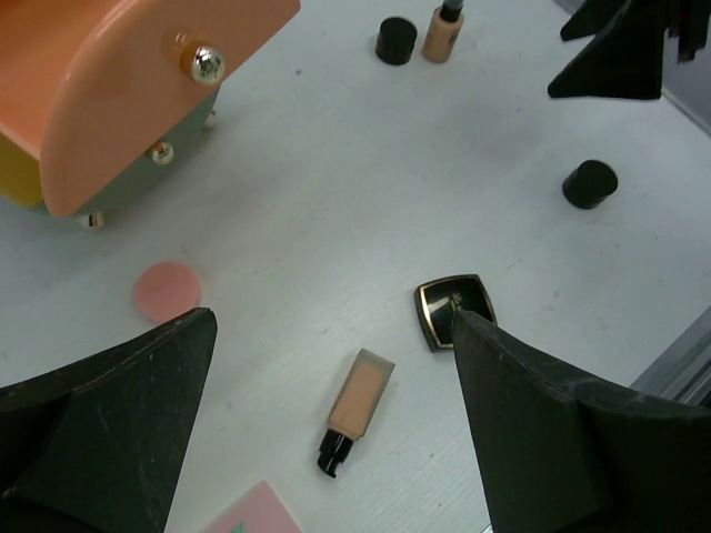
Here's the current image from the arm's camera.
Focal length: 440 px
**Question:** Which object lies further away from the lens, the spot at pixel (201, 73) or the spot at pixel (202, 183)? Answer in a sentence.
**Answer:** My answer is the spot at pixel (202, 183).

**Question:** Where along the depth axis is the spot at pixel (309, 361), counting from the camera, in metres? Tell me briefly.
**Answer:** Maybe 0.387 meters.

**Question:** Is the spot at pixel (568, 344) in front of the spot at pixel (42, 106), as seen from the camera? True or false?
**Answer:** false

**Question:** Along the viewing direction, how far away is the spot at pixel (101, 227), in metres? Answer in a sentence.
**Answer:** I'd say 0.410 meters.

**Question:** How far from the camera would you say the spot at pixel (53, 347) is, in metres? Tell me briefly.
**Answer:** 0.366 meters from the camera.

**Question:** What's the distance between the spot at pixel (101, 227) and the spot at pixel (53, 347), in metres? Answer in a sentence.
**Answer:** My estimate is 0.116 meters.

